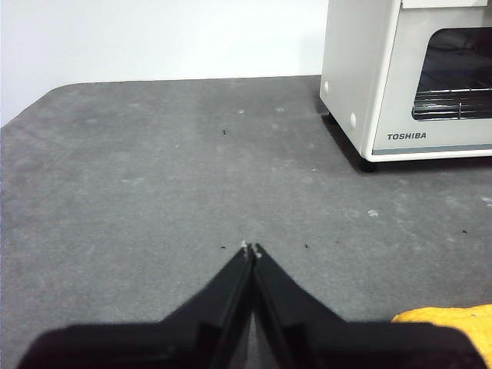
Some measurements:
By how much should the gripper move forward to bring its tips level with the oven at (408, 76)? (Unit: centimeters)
23.7 cm
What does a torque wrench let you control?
How tightly a fastener is turned
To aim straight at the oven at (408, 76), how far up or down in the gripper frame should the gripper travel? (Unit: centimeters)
up 5.1 cm
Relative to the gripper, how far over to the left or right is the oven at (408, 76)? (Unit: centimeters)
right 14.5 cm
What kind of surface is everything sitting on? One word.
Countertop
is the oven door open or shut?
Looks shut
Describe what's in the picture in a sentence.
A dark gripper reaches over a mostly empty, speckled dark grey surface, with a white Toshiba oven at the upper right and something yellow at the lower right edge.
